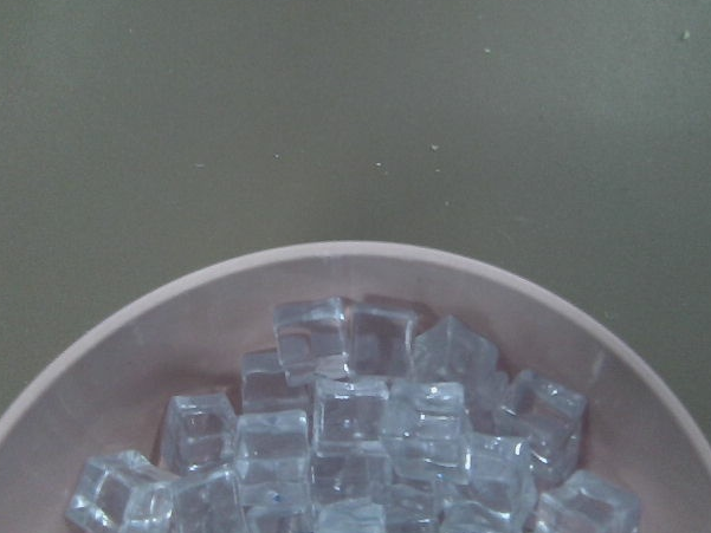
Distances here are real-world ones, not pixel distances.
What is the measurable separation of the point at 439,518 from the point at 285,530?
1.84 inches

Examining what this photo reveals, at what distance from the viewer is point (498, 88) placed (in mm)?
249

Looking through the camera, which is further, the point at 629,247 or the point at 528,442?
the point at 629,247

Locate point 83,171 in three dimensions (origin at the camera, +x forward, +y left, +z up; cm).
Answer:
(23.4, 11.6, 4.0)

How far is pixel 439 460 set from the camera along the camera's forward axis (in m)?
0.165

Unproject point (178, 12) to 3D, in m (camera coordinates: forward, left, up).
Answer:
(0.244, 0.079, 0.113)

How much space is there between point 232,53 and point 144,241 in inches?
3.59

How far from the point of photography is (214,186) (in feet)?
0.777

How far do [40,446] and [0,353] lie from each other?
0.293 feet

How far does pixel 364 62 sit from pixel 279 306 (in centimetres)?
12.6

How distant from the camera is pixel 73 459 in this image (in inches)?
6.64

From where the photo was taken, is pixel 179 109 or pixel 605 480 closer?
pixel 605 480

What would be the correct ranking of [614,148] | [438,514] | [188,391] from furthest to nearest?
[614,148] > [188,391] > [438,514]

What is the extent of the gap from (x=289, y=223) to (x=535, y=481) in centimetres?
13.7

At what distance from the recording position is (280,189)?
0.782 feet

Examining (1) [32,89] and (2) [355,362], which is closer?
(2) [355,362]

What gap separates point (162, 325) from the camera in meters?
0.172

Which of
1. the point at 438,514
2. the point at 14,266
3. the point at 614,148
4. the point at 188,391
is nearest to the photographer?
the point at 438,514

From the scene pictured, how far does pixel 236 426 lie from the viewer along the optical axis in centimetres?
18.5

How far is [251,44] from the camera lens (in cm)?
24.4

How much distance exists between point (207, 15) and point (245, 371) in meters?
0.161

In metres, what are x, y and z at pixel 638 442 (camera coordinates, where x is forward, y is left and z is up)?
(0.197, -0.101, -0.063)

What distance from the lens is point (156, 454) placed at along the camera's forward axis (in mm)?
189
